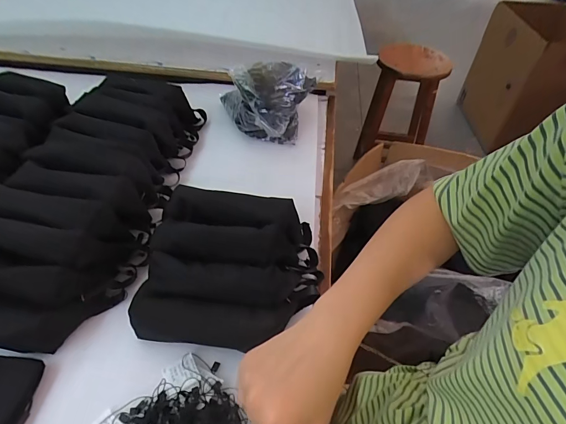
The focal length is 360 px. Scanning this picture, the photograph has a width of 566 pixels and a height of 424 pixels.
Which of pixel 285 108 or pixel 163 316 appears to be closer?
pixel 163 316

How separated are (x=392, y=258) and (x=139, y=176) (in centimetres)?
37.8

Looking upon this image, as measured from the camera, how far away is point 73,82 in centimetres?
79.6

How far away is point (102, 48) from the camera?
0.857m

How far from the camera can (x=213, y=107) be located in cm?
74.5

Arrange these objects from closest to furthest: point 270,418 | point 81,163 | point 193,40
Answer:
point 270,418 → point 81,163 → point 193,40

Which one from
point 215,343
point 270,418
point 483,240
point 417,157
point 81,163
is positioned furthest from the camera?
point 417,157

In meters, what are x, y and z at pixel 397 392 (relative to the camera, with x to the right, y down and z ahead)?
(0.117, 0.184, 0.362)

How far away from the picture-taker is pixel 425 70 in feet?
4.281

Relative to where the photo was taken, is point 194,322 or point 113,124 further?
point 113,124

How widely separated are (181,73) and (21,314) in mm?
593

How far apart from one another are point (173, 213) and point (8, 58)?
68.0cm

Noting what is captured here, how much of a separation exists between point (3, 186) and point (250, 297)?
361 millimetres

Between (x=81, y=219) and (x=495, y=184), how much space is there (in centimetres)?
44.6

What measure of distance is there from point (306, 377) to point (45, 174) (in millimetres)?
444

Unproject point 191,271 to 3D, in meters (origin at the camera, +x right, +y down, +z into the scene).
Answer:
(-0.107, 0.069, 0.419)

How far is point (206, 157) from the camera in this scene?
64.3cm

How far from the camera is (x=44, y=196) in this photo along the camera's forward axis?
460 mm

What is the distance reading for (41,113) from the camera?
0.614 m

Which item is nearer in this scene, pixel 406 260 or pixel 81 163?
pixel 406 260

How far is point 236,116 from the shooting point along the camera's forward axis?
2.199ft

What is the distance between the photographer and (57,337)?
410 millimetres

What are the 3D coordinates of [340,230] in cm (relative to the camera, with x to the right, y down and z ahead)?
(13.4, 4.4, 84.1)
